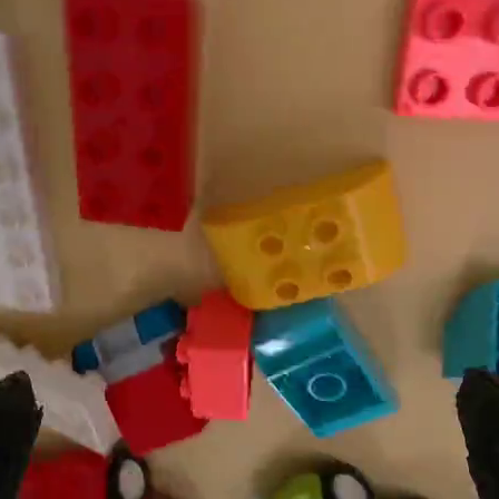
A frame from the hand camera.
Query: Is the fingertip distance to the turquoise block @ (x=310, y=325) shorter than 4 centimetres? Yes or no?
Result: no
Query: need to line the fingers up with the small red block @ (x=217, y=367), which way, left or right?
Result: left
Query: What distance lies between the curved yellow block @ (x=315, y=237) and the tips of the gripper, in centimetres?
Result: 5.5
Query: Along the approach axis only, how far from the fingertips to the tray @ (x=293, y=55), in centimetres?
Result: 7.0
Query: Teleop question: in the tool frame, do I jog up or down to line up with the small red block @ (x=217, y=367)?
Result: down
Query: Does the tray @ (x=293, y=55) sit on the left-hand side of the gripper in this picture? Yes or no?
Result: no
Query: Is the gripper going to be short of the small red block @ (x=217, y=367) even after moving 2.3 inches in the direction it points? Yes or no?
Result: no
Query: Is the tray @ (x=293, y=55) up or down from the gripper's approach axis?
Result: up
